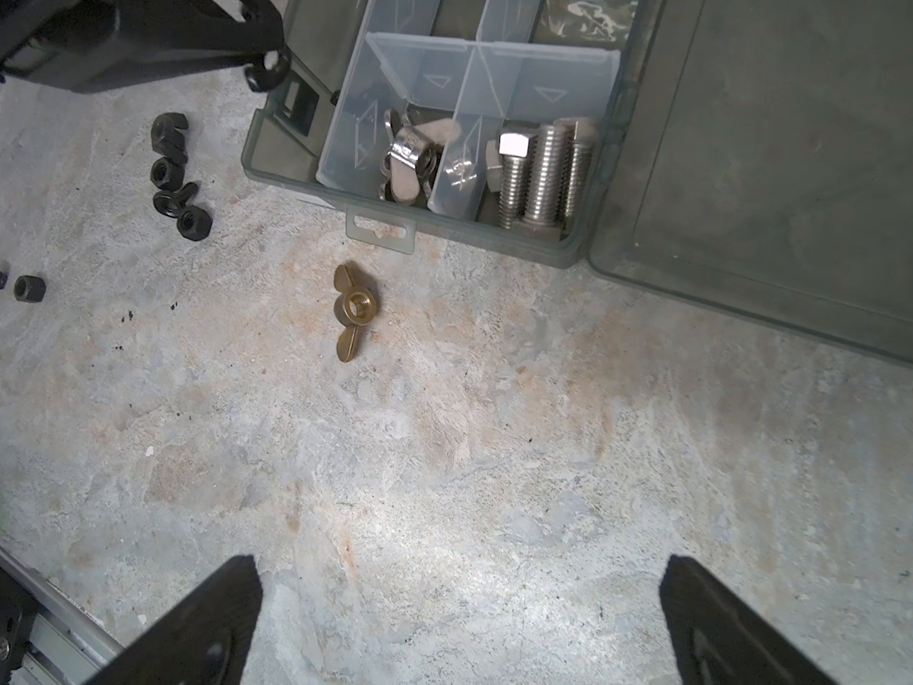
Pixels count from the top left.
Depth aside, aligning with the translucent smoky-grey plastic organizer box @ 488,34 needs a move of 1 inch right and 5 inches up.
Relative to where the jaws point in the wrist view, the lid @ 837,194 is 2 inches up.
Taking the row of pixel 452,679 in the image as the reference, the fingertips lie above it.
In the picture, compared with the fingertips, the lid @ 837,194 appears higher.
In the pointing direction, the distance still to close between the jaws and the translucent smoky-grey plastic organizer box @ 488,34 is 7 inches.
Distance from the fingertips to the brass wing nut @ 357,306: 8 inches.
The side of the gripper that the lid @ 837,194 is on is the right.
